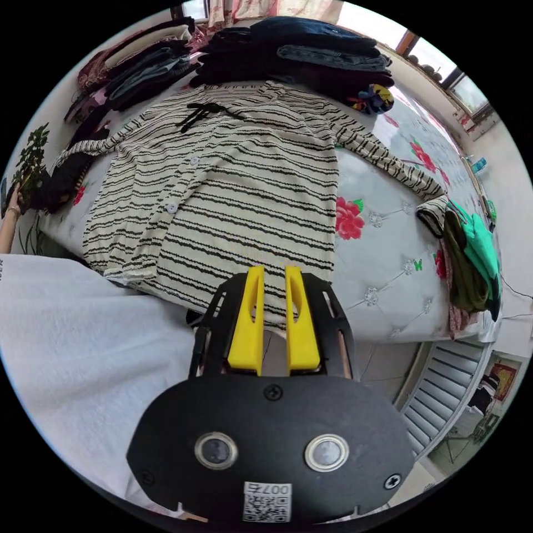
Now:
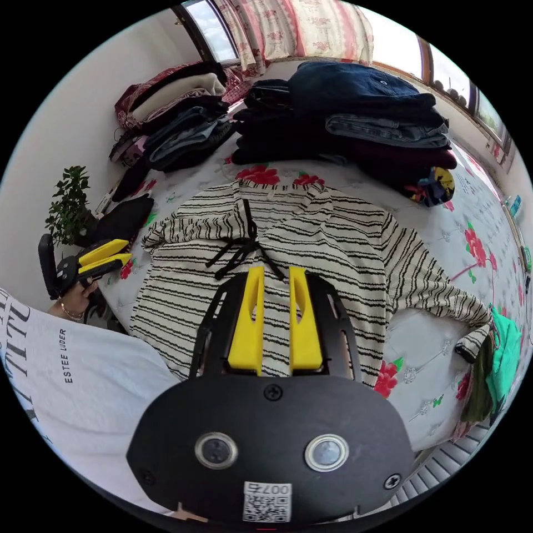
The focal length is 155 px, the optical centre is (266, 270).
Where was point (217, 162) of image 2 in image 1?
[174, 90]
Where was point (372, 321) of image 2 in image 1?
[322, 162]
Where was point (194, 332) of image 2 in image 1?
[148, 199]
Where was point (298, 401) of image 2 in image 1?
on the gripper
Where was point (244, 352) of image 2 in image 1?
on the gripper
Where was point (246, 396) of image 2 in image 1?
on the gripper
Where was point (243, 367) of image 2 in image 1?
on the gripper
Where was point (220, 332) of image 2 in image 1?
on the gripper
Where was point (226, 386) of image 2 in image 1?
on the gripper
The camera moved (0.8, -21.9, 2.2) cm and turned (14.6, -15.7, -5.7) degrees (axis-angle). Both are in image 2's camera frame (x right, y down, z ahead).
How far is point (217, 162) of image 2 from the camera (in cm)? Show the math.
Match in image 1: (174, 90)
Lens distortion: too large to triangulate
Estimated depth ≈ 50.6 cm
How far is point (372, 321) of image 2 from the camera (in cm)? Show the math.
Match in image 1: (322, 162)
Lens distortion: too large to triangulate
Estimated depth ≈ 22.7 cm
